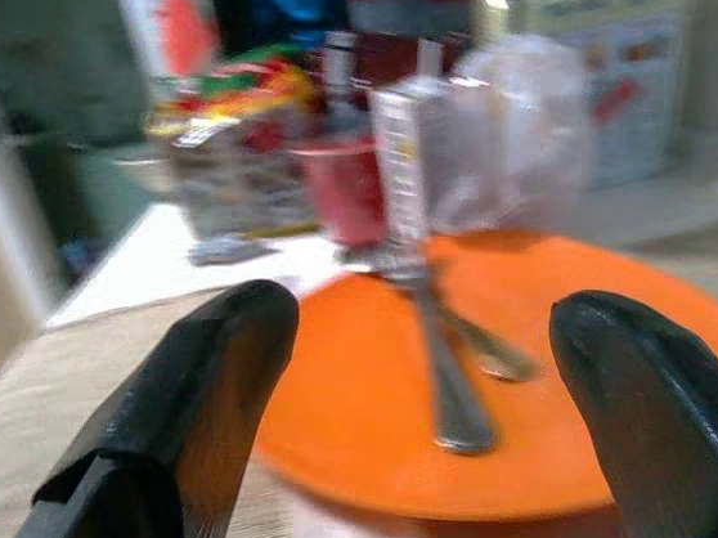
Input: How far does pixel <542, 80> lie from the point of view of this shot? Tell me briefly.
Output: Depth: 312 millimeters.
Input: How far does pixel <665, 295> lie from the point of view of this shot? Tell me briefly.
Output: Depth: 247 millimeters.
Input: How far does pixel <523, 16> lie from the point of view of this shot? Tell me briefly.
Output: Depth: 380 millimeters.
Input: How far does pixel <494, 214> lie from the point of view of this shot? Tell me briefly.
Output: Depth: 336 millimeters.
